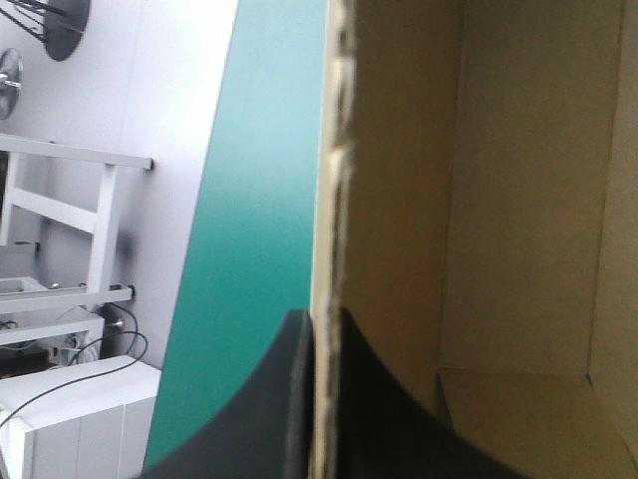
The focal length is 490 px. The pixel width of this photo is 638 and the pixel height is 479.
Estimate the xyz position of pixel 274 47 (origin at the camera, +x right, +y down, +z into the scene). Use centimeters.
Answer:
(-4.3, -18.0, 53.3)

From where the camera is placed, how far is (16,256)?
9.586 feet

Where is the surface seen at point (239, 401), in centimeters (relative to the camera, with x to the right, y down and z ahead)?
(-1.2, 3.0, 7.8)

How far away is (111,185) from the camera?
7.394 feet

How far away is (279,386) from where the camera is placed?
82 mm

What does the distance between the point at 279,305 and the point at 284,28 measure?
29.4 cm

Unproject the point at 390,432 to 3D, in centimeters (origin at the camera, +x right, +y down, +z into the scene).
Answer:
(1.0, 3.0, 6.8)

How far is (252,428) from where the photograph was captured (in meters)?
0.070

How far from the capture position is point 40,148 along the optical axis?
2284mm

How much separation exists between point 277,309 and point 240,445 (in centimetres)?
46.0

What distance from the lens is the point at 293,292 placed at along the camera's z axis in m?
0.506

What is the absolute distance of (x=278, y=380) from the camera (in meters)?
0.084

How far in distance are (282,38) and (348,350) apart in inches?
19.06

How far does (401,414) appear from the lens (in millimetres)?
73

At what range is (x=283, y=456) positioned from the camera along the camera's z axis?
6.2 cm
